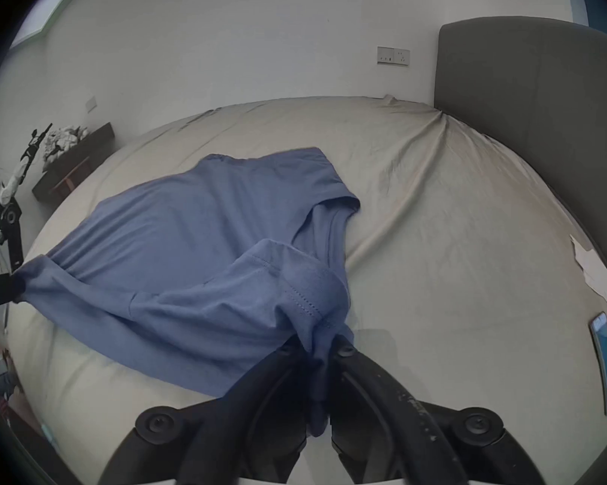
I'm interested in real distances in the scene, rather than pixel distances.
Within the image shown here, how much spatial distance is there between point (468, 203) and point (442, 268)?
0.518 ft

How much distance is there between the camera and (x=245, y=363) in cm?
14.2

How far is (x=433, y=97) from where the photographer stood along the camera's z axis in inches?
33.86

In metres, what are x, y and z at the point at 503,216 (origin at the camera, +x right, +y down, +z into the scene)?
(0.322, -0.045, 0.239)

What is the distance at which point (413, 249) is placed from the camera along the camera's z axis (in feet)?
0.725

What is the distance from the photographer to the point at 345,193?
28.4 centimetres

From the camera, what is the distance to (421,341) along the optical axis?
152mm

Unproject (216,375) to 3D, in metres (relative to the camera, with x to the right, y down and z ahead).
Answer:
(-0.071, 0.104, 0.139)

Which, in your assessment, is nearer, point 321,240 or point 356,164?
point 321,240

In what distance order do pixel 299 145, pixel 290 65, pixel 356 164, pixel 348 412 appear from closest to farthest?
pixel 348 412 < pixel 356 164 < pixel 299 145 < pixel 290 65

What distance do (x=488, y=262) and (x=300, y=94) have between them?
3.852ft

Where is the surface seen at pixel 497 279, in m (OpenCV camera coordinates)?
(0.221, 0.042, 0.174)

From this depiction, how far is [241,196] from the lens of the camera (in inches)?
11.92

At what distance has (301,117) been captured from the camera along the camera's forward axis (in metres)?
0.643

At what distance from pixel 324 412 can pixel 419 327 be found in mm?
125

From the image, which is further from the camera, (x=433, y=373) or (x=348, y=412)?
(x=433, y=373)

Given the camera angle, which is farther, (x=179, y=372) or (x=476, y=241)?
(x=476, y=241)

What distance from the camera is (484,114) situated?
0.486 metres

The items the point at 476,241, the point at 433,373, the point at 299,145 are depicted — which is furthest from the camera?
the point at 299,145

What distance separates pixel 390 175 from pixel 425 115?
60.5cm

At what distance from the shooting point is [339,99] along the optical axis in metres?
0.887

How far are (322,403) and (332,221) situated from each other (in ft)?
0.658

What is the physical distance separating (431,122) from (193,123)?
105.7 cm
